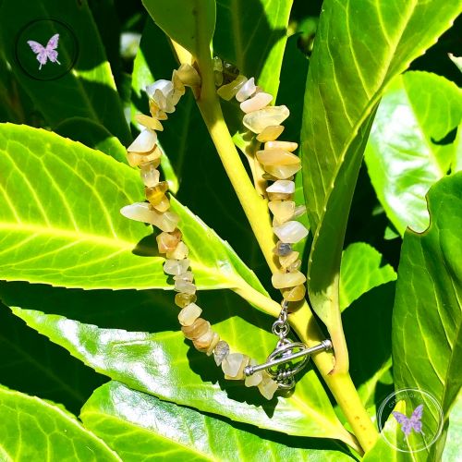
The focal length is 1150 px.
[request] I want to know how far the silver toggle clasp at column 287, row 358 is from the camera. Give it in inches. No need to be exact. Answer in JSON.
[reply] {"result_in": 11}
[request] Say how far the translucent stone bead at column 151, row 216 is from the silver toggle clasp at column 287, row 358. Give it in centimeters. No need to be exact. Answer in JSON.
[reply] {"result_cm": 5}
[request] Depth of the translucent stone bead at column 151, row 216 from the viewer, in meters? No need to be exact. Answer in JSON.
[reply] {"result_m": 0.28}
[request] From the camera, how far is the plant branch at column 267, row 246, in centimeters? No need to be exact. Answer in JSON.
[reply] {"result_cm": 29}
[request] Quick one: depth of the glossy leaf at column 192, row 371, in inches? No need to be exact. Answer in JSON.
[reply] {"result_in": 12}
